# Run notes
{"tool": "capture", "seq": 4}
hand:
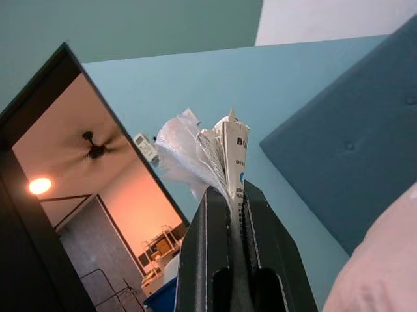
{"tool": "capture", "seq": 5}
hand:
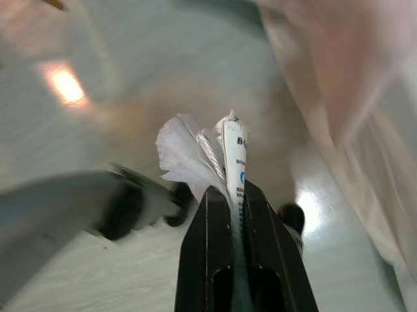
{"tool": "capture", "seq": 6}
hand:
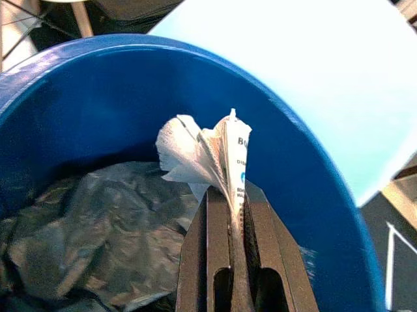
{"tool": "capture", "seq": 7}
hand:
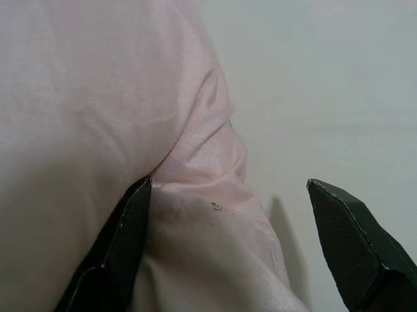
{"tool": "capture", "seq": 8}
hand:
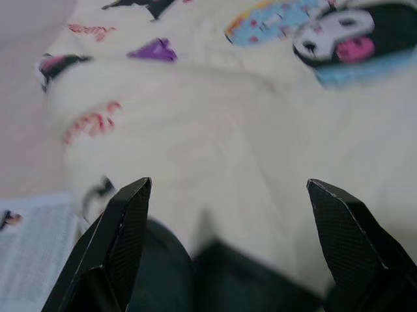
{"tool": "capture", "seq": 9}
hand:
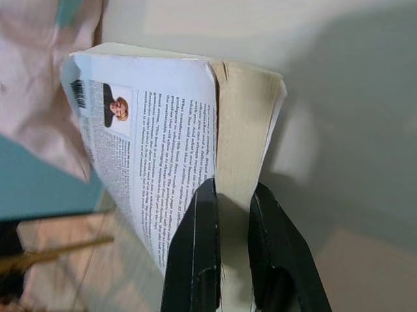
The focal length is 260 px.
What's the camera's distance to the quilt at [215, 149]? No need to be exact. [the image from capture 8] Maybe 205 millimetres.
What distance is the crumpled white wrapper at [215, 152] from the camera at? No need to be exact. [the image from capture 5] The depth is 103 millimetres.
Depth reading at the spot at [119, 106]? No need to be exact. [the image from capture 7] About 85 millimetres.
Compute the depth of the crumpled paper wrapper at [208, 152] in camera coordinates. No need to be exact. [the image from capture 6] Roughly 98 millimetres.
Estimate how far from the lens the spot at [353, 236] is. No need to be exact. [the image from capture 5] 514 millimetres from the camera.
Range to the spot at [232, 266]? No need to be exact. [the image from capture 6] Somewhere near 68 millimetres.
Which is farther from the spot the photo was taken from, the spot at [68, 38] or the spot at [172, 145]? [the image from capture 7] That would be the spot at [172, 145].
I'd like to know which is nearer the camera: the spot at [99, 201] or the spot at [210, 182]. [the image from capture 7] The spot at [99, 201] is closer.
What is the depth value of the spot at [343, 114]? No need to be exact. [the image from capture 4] Approximately 918 millimetres.
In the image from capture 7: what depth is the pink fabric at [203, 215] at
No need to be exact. Looks like 94 millimetres.
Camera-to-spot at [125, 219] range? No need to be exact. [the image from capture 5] Depth: 350 millimetres.
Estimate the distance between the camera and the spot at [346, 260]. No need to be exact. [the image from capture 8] I'd estimate 82 millimetres.
